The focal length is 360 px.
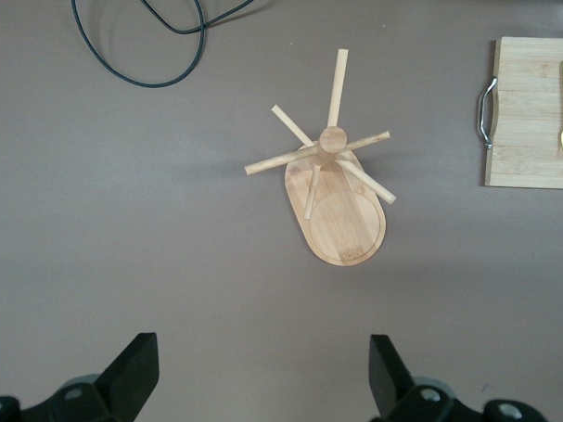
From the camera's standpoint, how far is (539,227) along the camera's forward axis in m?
0.606

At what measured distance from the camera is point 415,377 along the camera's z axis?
62.8 cm

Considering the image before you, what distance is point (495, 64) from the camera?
58.4 cm

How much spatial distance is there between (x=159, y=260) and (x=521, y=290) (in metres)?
0.635

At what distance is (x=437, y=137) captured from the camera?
0.603m

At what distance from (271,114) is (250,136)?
0.166 feet

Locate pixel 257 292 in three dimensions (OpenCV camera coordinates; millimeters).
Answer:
(-42, 143, 627)

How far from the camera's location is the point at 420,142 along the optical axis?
0.604m

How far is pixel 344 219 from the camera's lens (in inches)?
23.81

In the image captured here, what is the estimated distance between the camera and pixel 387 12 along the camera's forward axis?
0.594 m

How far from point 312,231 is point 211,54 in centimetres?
34.1

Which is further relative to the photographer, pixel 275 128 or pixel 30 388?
pixel 30 388

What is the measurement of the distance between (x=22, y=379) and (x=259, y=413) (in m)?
0.435

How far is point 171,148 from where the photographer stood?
2.023 ft

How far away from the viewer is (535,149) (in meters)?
0.583

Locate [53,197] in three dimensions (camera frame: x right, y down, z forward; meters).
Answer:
(-0.397, -0.024, 0.627)

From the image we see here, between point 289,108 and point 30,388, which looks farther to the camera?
point 30,388

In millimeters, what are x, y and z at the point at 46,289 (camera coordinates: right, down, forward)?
(-418, 141, 637)

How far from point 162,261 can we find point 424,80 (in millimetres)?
541

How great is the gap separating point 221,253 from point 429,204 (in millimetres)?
368
